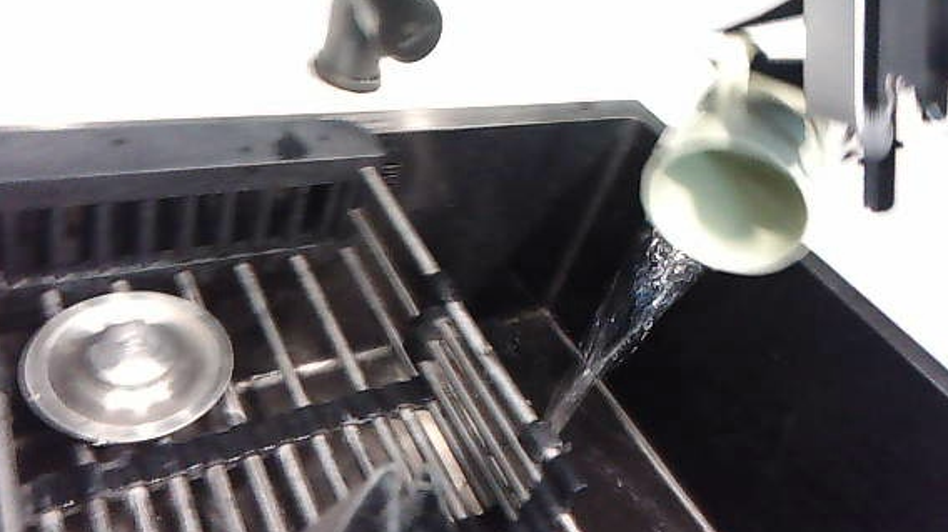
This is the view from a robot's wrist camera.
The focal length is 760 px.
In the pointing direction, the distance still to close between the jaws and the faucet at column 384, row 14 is three hundred thirty-one millimetres.
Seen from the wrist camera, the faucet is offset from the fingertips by forty-five millimetres left.
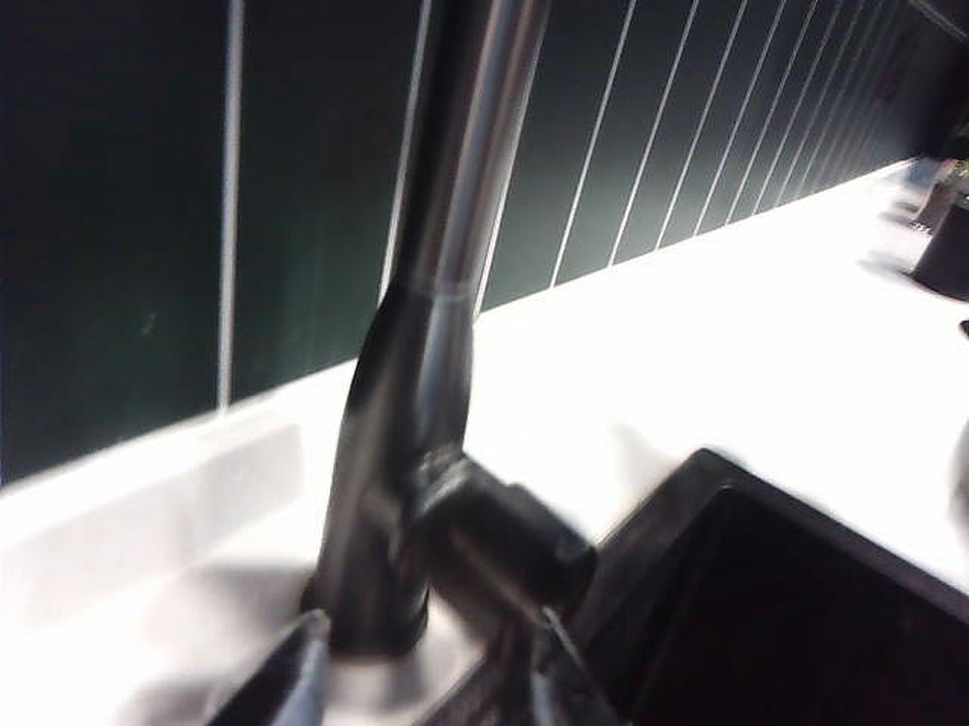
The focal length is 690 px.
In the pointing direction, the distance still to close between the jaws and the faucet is ninety-two millimetres.
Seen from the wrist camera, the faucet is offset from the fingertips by fifteen millimetres left.
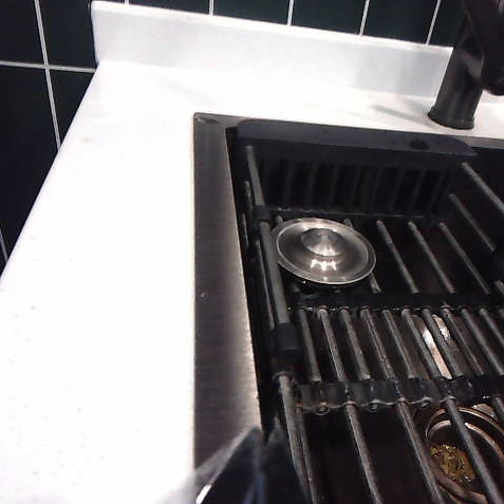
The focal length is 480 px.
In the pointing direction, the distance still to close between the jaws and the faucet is three hundred sixty-two millimetres.
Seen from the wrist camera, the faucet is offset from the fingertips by one hundred fifty-two millimetres right.
